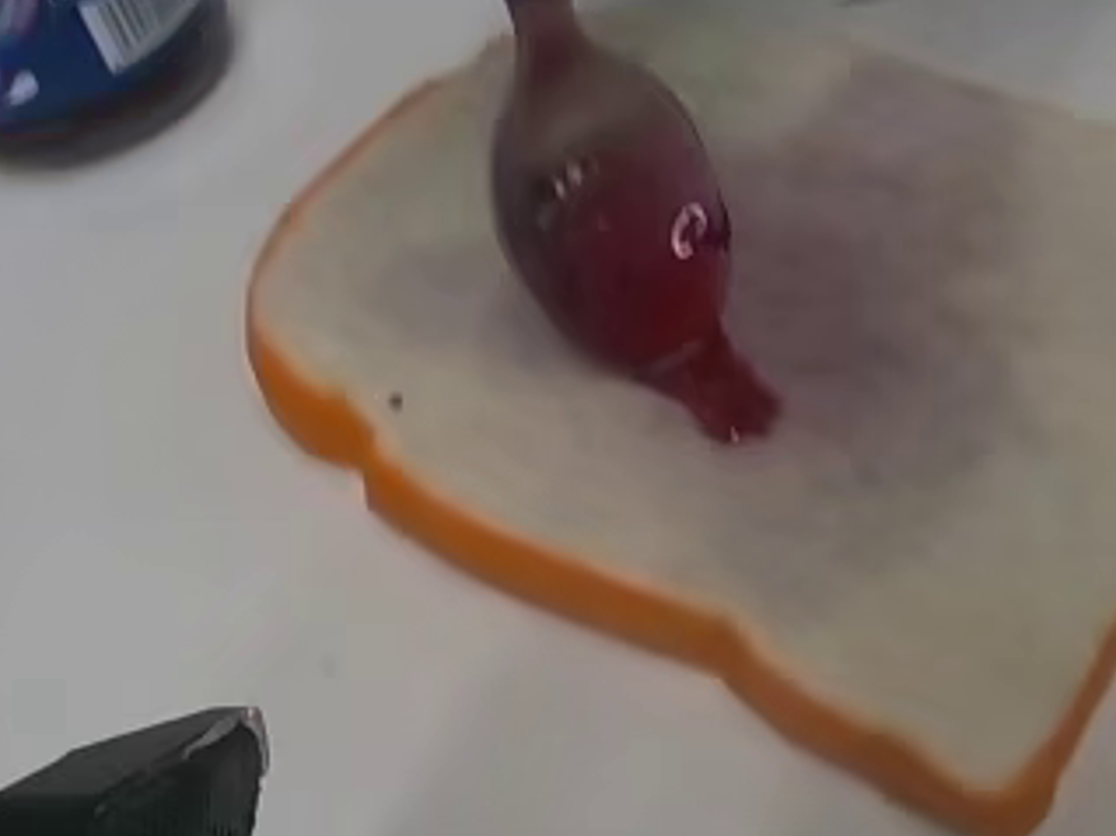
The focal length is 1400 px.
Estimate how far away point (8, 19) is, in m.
0.215
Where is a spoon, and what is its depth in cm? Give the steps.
Location: (613, 229)
Edges: (494, 135), (666, 89)
Size in the image = sqrt((666 - 494)^2 + (135 - 89)^2) = 178 px
Real size: about 2.0 cm
Depth = focal length * real size / size in the image = 1400 * 2.0 / 178 = 15.7 cm
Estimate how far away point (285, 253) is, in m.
0.198
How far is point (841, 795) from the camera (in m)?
0.157
